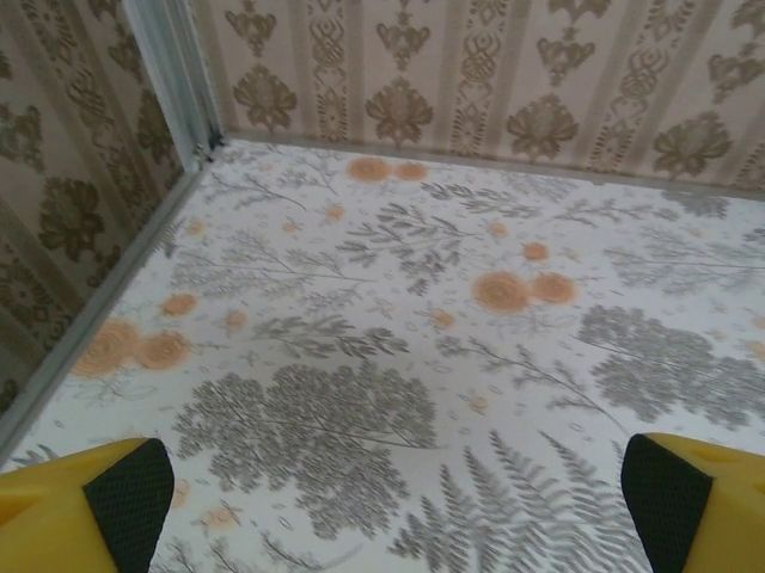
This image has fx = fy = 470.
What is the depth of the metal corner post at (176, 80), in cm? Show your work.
Physical size ≈ 4.8 cm
Edge pixels: (154, 88), (203, 71)
Size in pixels = sqrt((203 - 154)^2 + (88 - 71)^2) = 52 px
Distance from the camera = focal length * physical size / size in pixels = 470 * 4.8 / 52 = 43.4 cm
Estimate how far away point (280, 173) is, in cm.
44.0
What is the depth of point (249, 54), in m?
0.446
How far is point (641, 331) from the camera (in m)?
0.329
